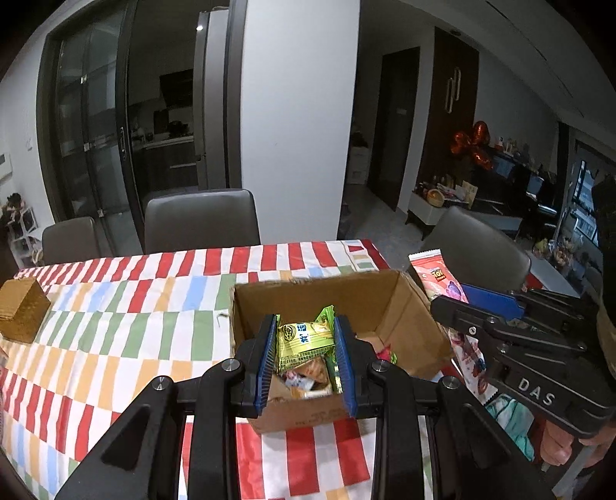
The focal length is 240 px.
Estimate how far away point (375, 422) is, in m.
0.269
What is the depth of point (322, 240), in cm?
156.5
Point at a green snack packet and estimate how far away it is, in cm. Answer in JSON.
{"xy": [300, 342], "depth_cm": 11.5}
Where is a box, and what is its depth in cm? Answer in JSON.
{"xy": [385, 308], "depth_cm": 35.6}
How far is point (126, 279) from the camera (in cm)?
47.0
